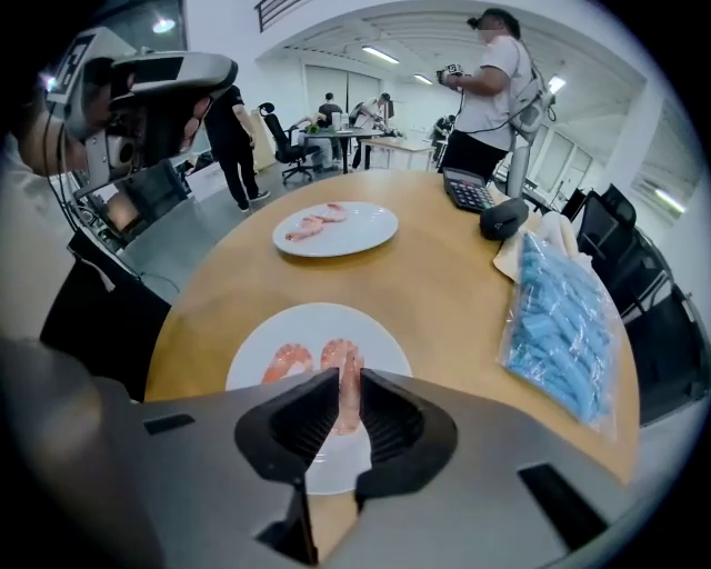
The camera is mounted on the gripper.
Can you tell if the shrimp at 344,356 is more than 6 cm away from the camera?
Yes.

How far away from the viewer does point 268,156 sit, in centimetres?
About 261.1 cm.

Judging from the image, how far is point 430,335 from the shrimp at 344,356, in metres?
About 0.083 m.

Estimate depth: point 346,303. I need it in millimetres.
About 170 mm.

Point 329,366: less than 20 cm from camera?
Yes.

